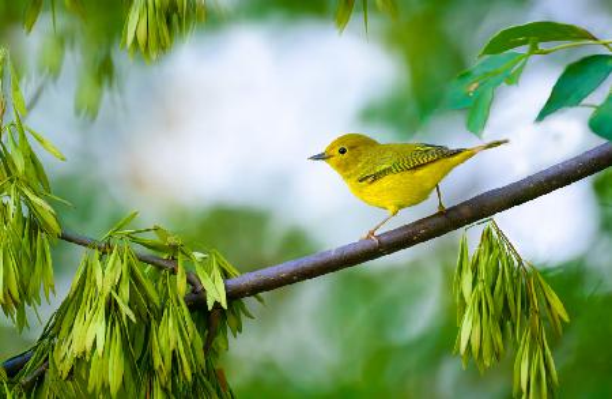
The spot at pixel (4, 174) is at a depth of 101.2 cm.
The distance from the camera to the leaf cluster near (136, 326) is 103.2 cm.
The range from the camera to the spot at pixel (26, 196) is 99.5 cm.
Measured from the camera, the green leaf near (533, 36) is 93.1 cm away.
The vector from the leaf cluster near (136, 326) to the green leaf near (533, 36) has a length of 31.8 cm.
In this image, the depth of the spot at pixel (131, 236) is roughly 102.6 cm.
